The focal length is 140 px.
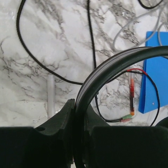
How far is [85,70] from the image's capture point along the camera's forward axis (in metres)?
0.287

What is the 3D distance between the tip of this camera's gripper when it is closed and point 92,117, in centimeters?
5.7

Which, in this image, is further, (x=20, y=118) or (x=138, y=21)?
(x=138, y=21)

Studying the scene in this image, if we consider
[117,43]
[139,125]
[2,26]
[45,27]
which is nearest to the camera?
[2,26]

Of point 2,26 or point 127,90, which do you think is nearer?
point 2,26

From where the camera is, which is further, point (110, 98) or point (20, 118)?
point (110, 98)

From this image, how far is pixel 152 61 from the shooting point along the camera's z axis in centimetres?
37.5

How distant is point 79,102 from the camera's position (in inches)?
4.12

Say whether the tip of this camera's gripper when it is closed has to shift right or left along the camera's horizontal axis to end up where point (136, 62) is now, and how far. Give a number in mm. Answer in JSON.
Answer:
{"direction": "right", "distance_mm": 43}

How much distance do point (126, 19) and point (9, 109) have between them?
29.9 centimetres

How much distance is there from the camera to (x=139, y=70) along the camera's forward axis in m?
0.369

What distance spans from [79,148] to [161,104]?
16.38 inches

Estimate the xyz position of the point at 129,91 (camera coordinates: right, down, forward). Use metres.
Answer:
(0.123, 0.020, 0.371)

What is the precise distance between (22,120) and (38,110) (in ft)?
0.106

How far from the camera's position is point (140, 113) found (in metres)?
0.423

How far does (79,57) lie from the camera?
27.3cm

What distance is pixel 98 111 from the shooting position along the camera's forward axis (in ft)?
1.088

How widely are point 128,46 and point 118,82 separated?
9.0 centimetres

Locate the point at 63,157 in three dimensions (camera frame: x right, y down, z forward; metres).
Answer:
(-0.010, 0.034, 0.063)

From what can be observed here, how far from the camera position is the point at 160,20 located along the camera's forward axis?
0.362m

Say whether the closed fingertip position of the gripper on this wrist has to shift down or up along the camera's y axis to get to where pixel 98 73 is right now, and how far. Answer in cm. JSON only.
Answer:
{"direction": "up", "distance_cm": 2.9}

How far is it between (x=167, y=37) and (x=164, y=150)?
0.444m

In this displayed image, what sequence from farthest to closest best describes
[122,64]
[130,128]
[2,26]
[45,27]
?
[45,27], [2,26], [122,64], [130,128]

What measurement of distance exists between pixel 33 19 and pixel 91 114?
191mm

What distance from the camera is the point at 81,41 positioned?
0.266 meters

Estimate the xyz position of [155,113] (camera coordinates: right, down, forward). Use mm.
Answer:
(249, 104, 469)

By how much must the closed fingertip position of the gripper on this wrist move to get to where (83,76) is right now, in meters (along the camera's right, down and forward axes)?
(0.005, -0.037, 0.139)
